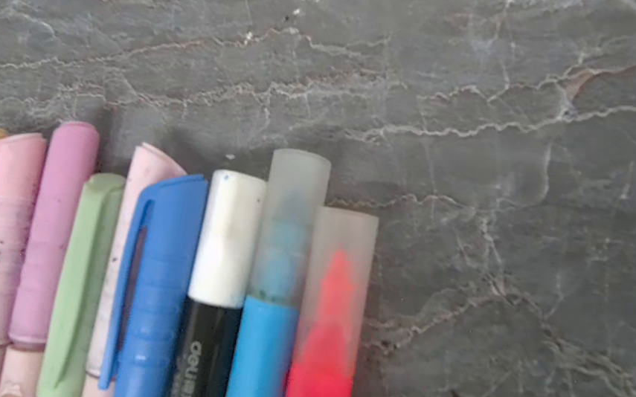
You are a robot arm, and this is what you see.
the point at (x=11, y=299) camera distance - 14.6 cm.
the point at (x=622, y=378) distance from lens - 11.7 cm.
measured depth of the point at (x=0, y=46) - 17.1 cm.
sensor-to-point at (x=456, y=186) distance - 13.1 cm.
